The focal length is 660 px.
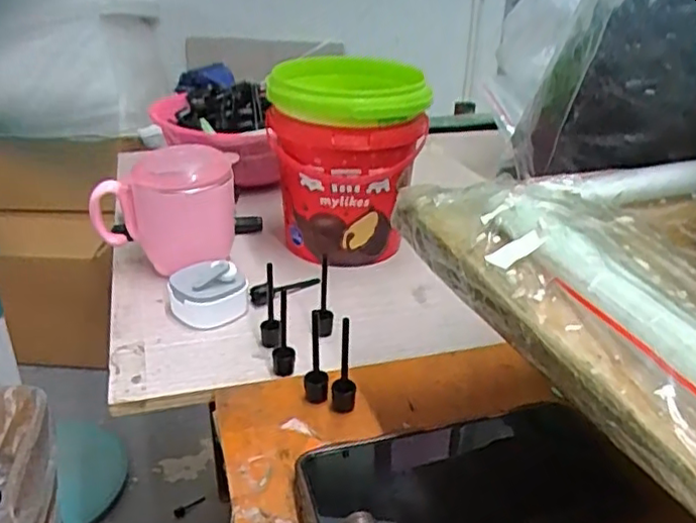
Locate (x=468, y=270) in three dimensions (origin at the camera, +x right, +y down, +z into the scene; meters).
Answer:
(0.054, 0.004, 0.292)

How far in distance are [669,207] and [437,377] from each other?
17.2cm

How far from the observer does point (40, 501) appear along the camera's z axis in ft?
2.17

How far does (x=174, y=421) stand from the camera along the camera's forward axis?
1.38 metres

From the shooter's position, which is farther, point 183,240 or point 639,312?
point 183,240

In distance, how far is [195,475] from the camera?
128.5 cm

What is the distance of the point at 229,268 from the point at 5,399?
0.50 m

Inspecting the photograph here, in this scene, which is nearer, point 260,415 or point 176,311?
point 260,415

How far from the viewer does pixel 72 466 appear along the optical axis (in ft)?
4.05

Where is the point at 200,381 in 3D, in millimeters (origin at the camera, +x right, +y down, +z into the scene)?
(-96, 78, 426)

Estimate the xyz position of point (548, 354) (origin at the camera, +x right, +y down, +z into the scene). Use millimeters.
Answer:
(74, 34, 243)

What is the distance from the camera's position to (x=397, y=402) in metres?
0.41

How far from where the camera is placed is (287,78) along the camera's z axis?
21.64 inches

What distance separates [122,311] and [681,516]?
14.96 inches

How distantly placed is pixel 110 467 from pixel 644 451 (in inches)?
48.77

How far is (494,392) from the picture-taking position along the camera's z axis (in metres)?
0.41

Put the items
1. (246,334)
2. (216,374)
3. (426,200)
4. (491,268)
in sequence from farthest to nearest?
1. (246,334)
2. (216,374)
3. (426,200)
4. (491,268)

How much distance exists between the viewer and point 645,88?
408mm

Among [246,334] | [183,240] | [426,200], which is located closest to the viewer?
[426,200]

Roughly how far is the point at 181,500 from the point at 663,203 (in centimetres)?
111.7

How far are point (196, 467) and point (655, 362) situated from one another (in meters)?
1.21

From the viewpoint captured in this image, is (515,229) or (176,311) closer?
(515,229)

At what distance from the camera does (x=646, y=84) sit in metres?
0.41
